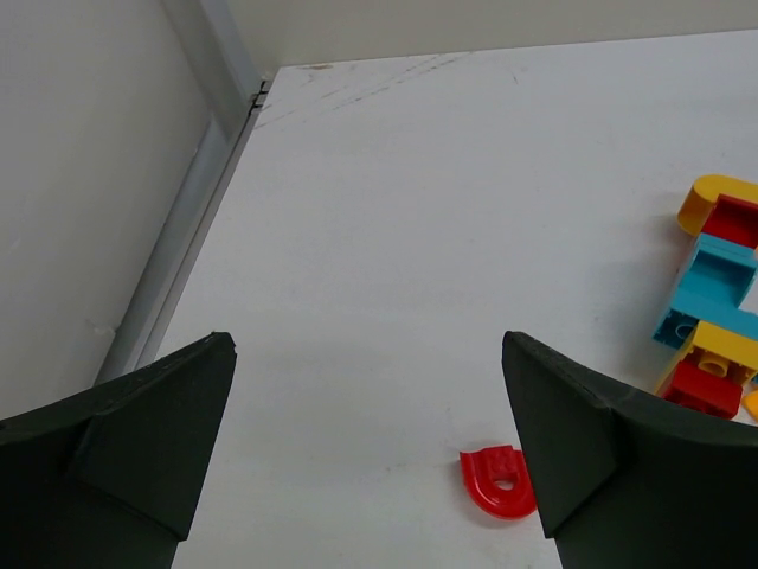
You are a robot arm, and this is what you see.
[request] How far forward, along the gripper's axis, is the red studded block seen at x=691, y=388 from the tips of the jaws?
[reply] 32 millimetres from the fingertips.
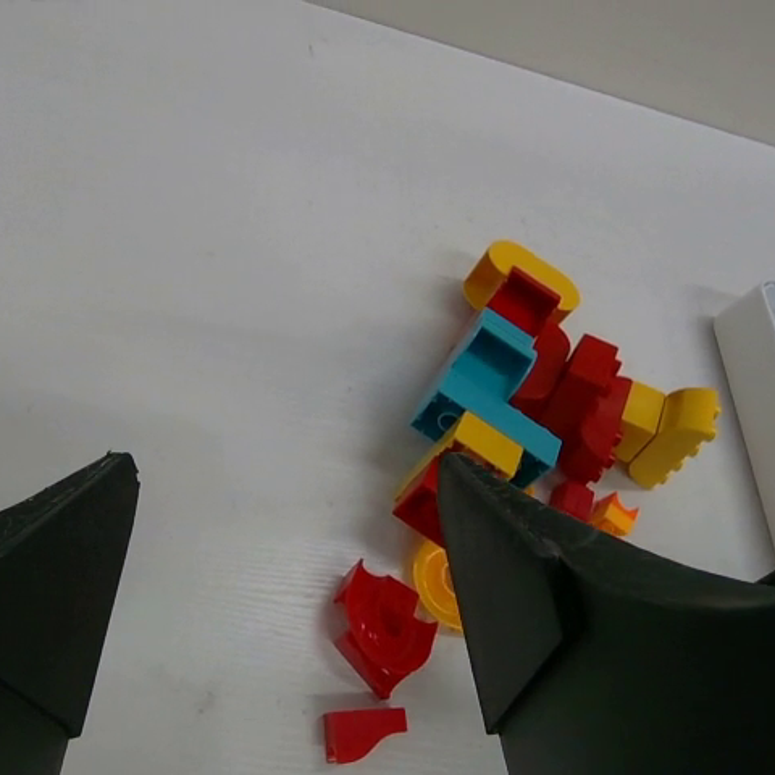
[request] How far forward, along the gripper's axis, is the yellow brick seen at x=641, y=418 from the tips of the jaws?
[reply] 123 millimetres from the fingertips.
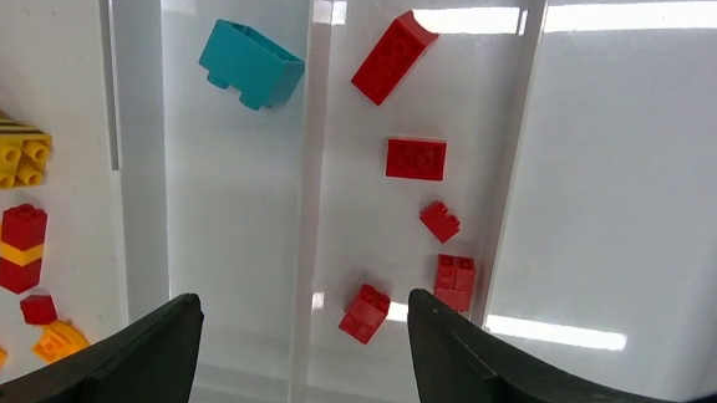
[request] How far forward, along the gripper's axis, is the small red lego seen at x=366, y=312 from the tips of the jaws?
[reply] 38 millimetres from the fingertips.
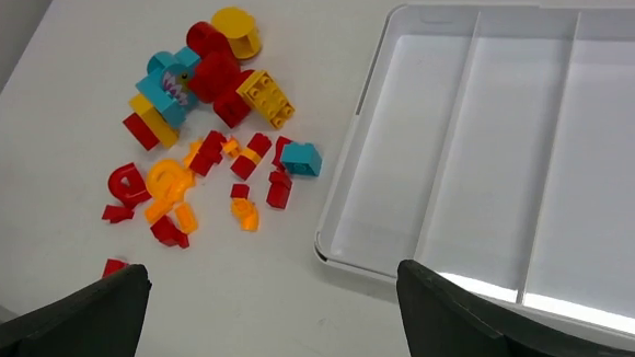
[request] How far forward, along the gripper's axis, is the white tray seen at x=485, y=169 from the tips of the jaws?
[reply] 190 millimetres from the fingertips.
